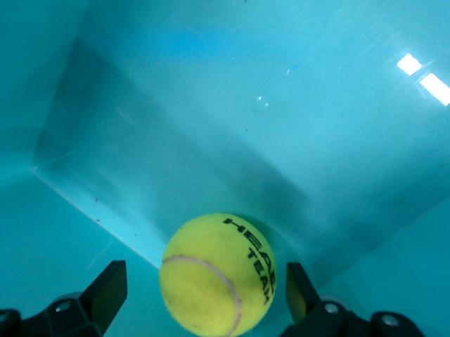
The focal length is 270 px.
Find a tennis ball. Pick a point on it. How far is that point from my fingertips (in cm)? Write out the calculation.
Where the fingertips would meet: at (208, 268), depth ≈ 16.4 cm
Tennis ball: at (218, 272), depth ≈ 12.7 cm
Forward = object depth - fingertip depth = 12.7 - 16.4 = -3.7 cm
Right of the fingertips ≈ 0.7 cm
Down from the fingertips ≈ -1.2 cm
Total distance = √(forward² + right² + down²) = √((-3.7)² + 0.7² + (-1.2)²) = 4.0 cm
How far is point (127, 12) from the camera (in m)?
0.14
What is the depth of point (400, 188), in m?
0.14
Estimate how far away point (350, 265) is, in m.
0.17
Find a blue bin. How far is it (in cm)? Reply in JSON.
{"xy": [292, 116], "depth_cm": 14.0}
